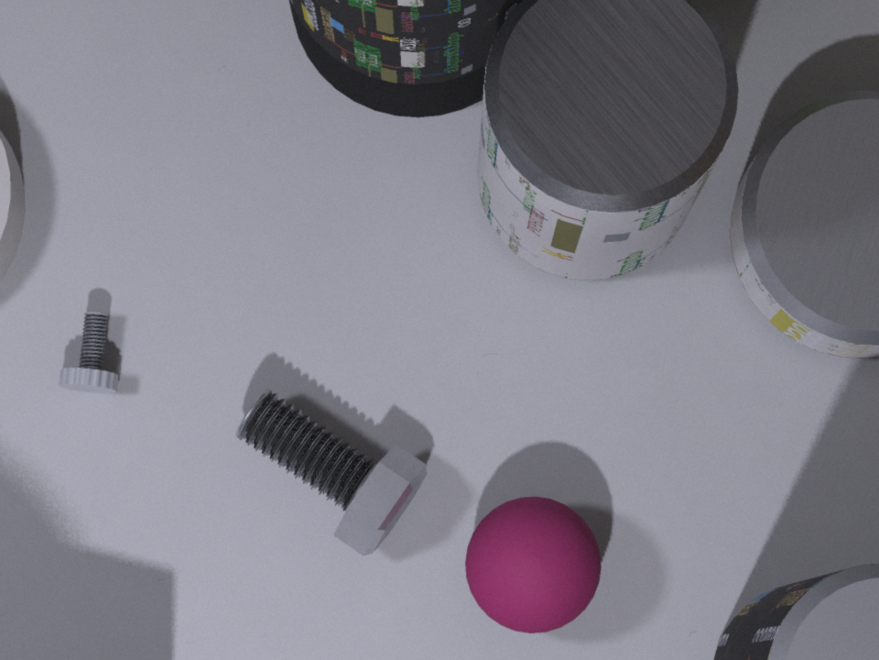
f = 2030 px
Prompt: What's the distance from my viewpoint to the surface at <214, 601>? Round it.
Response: about 67 cm

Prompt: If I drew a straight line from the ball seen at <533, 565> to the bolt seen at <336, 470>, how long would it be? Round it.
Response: about 7 cm

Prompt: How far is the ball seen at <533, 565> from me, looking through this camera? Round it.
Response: about 63 cm

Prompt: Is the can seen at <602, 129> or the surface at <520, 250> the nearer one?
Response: the can seen at <602, 129>

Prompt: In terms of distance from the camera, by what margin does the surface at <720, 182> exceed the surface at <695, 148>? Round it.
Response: about 11 cm

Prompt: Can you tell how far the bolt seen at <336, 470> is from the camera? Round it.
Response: about 66 cm

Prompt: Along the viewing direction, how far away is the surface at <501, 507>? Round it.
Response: about 65 cm

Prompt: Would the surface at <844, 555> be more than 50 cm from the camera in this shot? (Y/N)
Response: Y

